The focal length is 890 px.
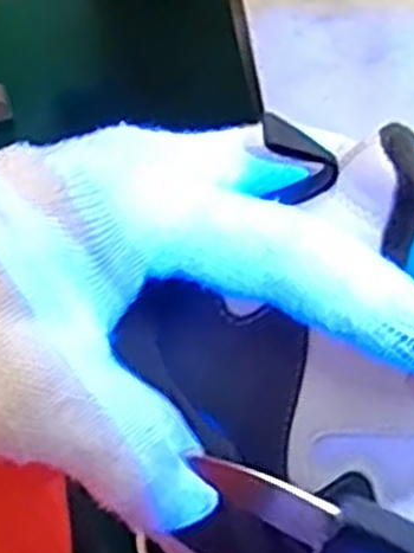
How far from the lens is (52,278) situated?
9.07 inches

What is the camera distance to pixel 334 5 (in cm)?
43.0

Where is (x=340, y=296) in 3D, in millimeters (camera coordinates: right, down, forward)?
(33, 5, 224)

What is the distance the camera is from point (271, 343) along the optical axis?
255 mm

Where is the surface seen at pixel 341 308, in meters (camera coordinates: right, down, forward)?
(0.033, 0.008, 0.224)

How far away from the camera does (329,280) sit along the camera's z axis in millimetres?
223

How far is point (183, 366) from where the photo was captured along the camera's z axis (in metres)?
0.256

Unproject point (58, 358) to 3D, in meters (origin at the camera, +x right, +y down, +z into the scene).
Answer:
(-0.037, 0.020, 0.225)

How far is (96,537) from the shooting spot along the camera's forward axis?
511 millimetres

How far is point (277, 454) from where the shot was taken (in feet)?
0.836

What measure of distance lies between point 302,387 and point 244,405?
19mm

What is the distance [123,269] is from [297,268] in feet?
0.148

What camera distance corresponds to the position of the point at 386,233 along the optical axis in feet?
0.783

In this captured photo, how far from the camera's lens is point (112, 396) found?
231 mm
